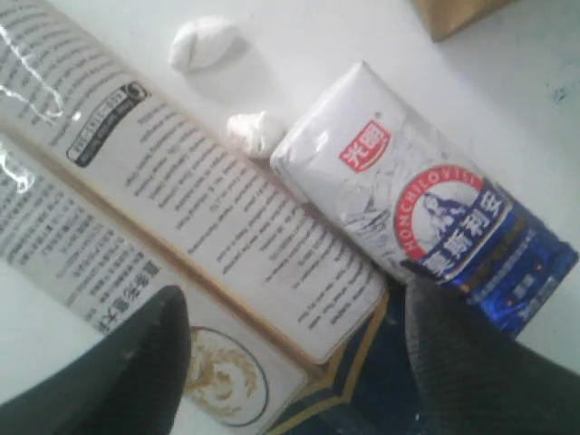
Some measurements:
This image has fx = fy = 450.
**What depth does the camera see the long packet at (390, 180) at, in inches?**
About 5.5 inches

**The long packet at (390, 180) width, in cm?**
About 4.5 centimetres

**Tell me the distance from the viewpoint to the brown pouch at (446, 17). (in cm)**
About 17.3 centimetres

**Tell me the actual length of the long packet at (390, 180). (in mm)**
About 97 millimetres

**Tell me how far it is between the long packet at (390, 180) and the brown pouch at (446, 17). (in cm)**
About 7.7 centimetres

